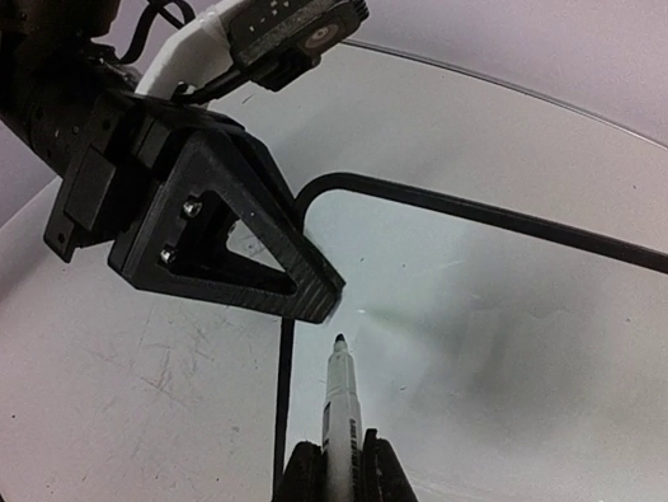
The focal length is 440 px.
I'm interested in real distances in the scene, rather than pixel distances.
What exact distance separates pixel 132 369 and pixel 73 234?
234 mm

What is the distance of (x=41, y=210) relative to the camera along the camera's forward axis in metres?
0.481

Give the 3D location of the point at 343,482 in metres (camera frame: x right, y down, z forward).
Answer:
(0.002, 0.046, 0.079)

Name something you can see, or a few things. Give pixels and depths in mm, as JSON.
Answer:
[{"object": "marker", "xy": [339, 398], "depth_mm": 110}]

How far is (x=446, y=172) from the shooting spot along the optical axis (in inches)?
17.01

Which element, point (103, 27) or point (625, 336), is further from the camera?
point (103, 27)

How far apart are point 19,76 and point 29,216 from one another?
40.2 cm

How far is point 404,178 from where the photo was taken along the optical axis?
0.432m

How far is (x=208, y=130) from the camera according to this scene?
5.83 inches

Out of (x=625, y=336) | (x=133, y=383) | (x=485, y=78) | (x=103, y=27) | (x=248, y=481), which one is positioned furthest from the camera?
(x=485, y=78)

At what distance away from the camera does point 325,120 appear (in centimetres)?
51.0

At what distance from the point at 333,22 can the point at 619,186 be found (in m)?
0.387

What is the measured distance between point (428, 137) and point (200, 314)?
30.4 centimetres

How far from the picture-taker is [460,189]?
41.4 centimetres

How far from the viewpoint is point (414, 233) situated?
147 mm

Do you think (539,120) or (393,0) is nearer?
(539,120)

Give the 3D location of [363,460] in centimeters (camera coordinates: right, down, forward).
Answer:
(0.6, 4.4, 8.4)

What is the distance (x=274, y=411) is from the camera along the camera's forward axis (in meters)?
0.300
